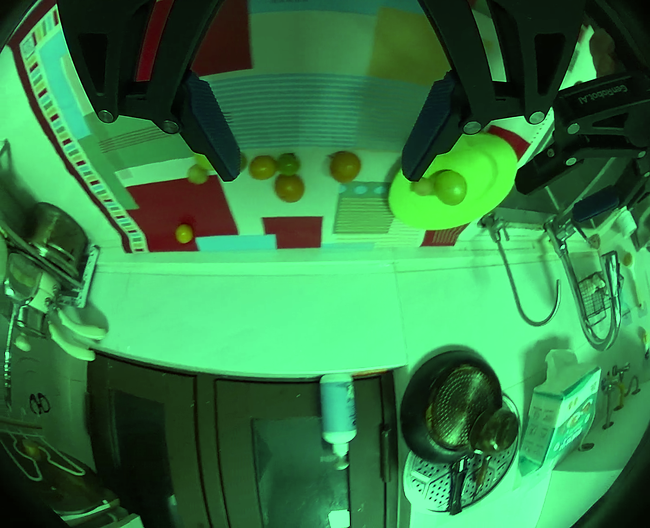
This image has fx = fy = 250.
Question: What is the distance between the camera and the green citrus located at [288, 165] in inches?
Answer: 11.3 in.

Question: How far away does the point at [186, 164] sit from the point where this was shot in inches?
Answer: 11.5 in.

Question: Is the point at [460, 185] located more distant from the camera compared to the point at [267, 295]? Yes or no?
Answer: No.

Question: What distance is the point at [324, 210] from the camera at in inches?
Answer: 15.9 in.

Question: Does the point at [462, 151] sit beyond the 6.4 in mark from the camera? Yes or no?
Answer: Yes.

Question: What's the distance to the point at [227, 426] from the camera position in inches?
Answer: 14.9 in.

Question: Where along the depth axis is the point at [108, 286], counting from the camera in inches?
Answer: 16.9 in.

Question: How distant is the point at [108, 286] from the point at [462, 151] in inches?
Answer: 29.5 in.

